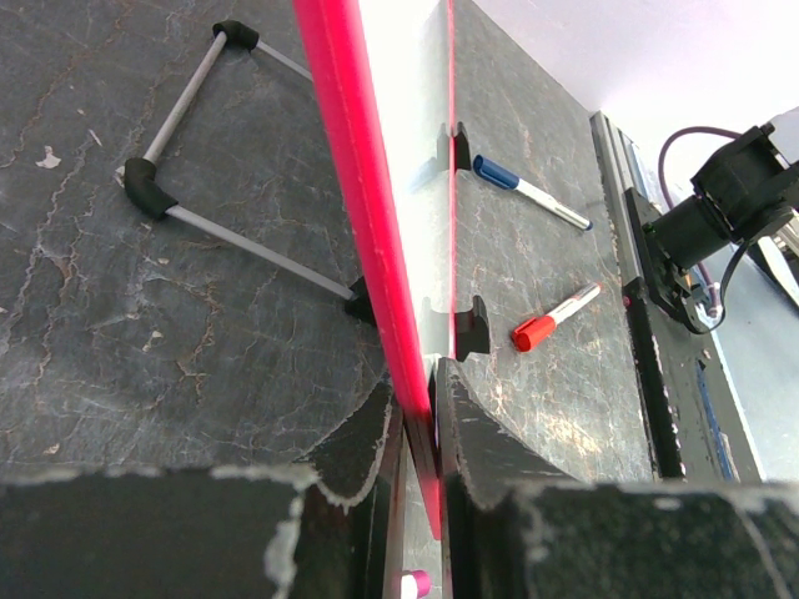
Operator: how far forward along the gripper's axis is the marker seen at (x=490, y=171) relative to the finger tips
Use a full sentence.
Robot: The approach-axis offset between the TCP and the marker seen at (x=490, y=171) is 0.256 meters.
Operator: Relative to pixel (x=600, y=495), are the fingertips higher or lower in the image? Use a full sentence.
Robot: The fingertips are higher in the image.
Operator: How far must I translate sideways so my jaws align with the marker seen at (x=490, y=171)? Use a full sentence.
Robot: The sideways correction needed to align the end effector with the marker seen at (x=490, y=171) is 0.048 meters to the right.
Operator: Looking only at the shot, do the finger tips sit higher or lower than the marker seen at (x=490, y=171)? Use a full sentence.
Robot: The finger tips are lower in the shot.
